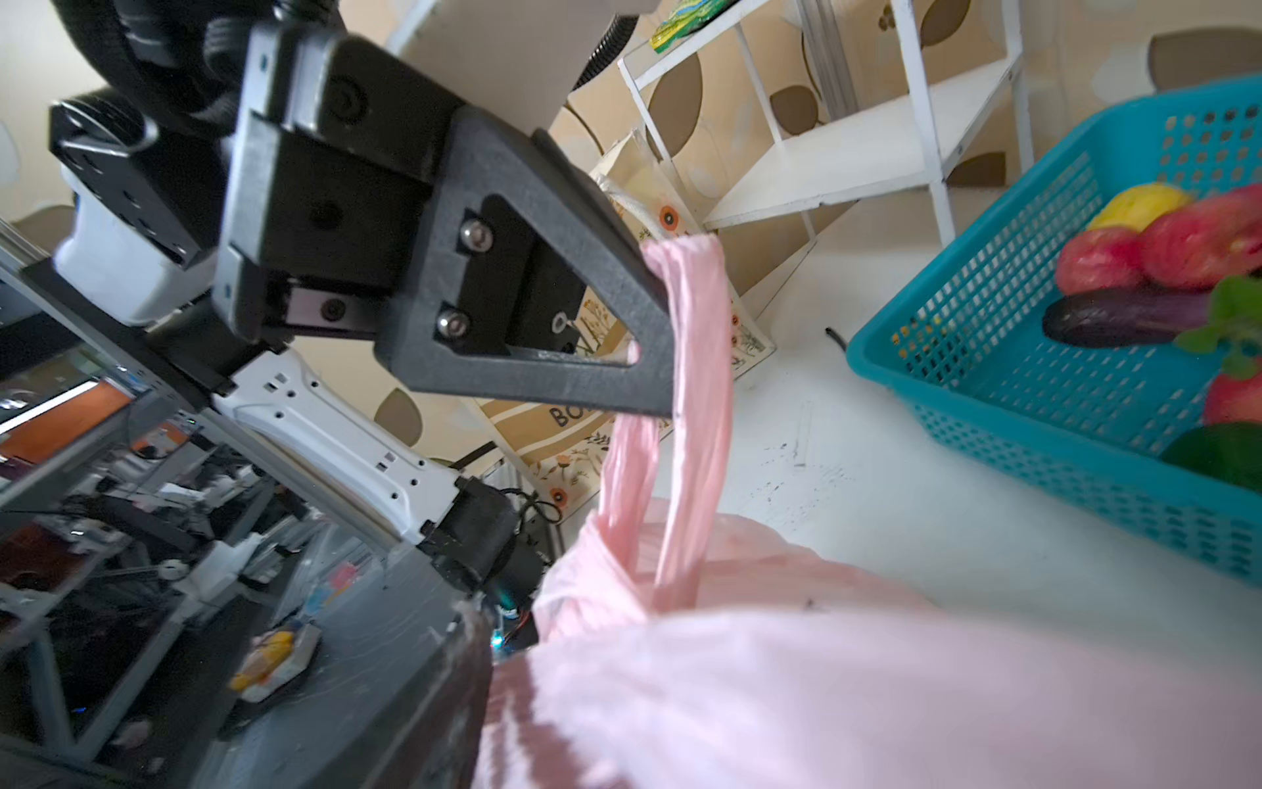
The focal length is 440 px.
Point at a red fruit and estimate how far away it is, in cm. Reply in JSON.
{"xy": [1101, 261], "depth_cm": 35.4}
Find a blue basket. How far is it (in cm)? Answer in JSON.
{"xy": [1111, 404], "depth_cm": 32.0}
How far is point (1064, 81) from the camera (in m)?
0.48
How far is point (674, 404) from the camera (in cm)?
9.3
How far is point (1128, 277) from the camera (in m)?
0.34
